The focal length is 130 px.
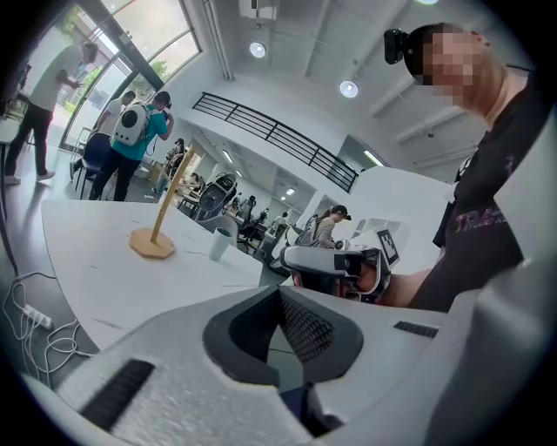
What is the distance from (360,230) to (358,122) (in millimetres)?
3821

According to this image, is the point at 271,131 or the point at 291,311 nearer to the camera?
the point at 291,311

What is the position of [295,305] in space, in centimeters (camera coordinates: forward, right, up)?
(8.0, 1.1, -5.7)

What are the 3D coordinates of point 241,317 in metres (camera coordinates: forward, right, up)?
(0.063, -0.021, -0.054)

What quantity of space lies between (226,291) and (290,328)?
0.364 metres

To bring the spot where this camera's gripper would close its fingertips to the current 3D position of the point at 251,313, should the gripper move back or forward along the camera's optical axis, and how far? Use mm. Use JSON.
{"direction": "back", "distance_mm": 39}

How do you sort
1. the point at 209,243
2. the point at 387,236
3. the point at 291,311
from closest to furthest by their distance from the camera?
the point at 291,311 < the point at 387,236 < the point at 209,243

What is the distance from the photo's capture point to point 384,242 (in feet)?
0.523

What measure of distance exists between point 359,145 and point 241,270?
4.993 meters

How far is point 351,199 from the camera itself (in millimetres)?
3446

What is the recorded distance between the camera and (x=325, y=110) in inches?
134.72

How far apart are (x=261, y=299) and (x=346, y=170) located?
461.1cm

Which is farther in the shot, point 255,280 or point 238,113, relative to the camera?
point 238,113

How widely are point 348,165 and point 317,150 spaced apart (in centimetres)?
111.7

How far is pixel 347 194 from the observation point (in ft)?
12.516

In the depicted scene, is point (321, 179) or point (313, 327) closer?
point (313, 327)

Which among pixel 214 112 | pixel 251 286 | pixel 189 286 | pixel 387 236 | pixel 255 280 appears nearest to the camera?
pixel 387 236

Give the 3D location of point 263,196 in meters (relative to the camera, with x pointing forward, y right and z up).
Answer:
(4.967, -0.600, 0.962)

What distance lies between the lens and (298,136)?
141.21 inches

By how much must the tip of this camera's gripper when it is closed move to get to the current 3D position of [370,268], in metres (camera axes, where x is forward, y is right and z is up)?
(0.041, 0.115, -0.011)

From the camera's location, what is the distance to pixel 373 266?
5.94 inches

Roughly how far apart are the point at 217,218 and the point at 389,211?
2.761 m

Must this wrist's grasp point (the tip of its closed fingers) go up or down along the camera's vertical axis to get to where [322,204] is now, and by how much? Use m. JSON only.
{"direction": "up", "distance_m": 0.574}

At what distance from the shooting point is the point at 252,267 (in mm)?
632

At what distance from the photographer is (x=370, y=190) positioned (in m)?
2.848

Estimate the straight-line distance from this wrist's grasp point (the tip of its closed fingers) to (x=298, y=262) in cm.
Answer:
2.9

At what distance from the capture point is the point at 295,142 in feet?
11.898
